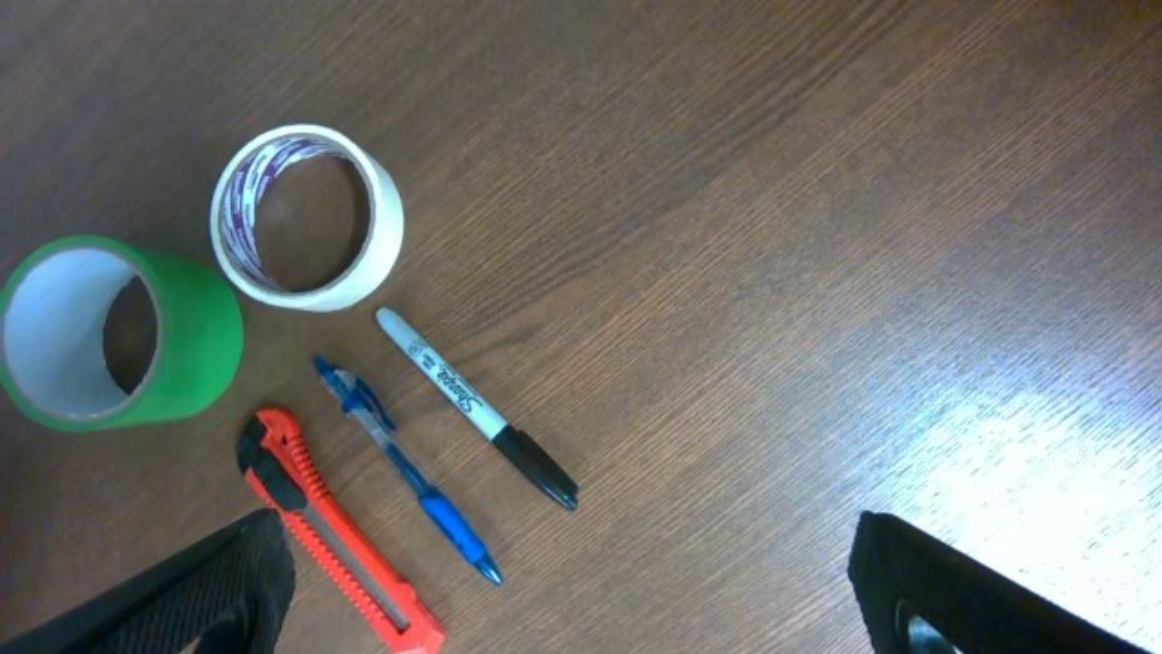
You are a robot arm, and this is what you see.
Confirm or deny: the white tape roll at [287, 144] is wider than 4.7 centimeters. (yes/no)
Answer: Yes
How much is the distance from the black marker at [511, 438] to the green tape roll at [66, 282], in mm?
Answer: Close to 229 millimeters.
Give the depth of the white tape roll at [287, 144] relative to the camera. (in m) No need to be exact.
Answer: I'd estimate 0.29 meters.
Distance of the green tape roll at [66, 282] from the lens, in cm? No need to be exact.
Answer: It's about 28 centimeters away.
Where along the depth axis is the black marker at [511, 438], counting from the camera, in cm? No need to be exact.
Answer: It's 28 centimeters away.
